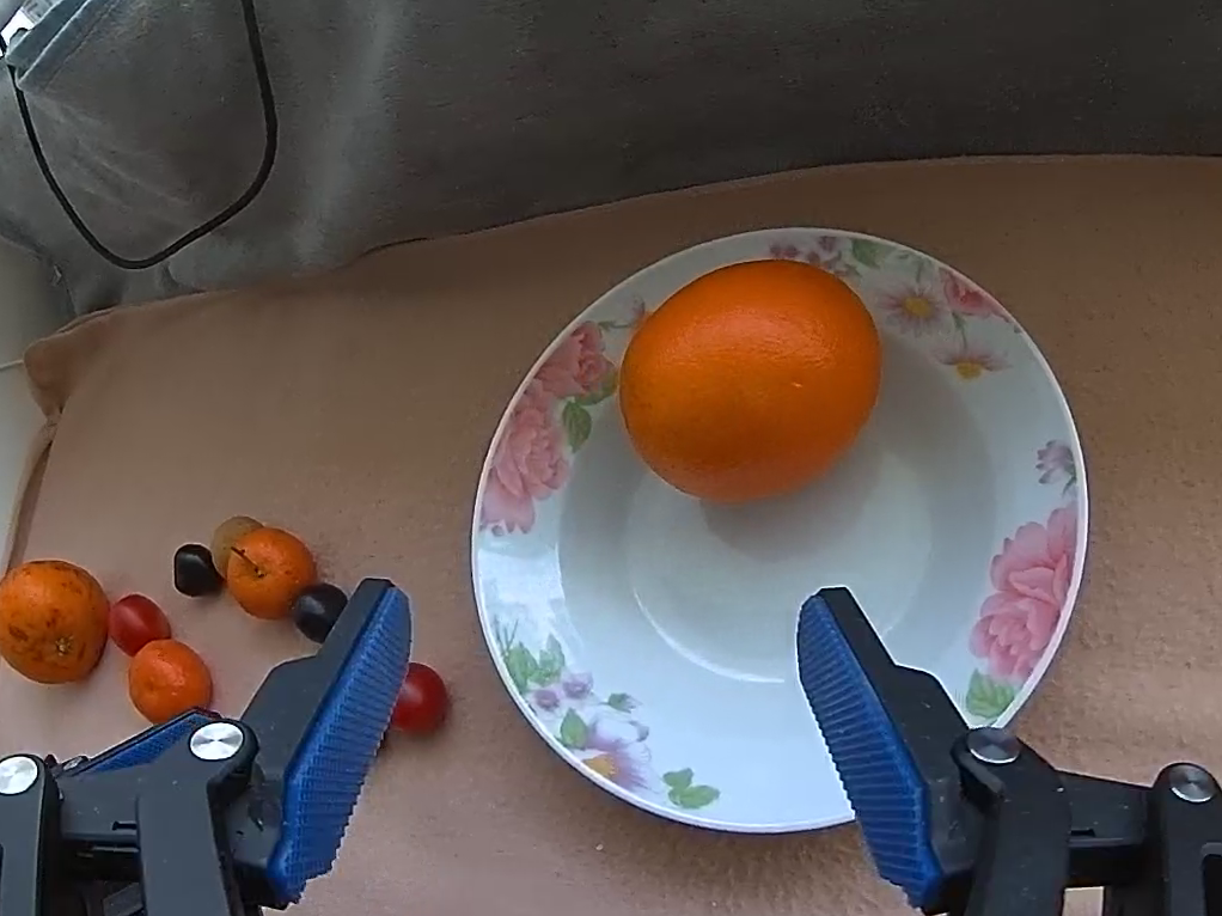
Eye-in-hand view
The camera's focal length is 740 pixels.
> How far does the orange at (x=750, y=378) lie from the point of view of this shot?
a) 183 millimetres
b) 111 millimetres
a) 183 millimetres
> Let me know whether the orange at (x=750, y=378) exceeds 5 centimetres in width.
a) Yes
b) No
a) Yes
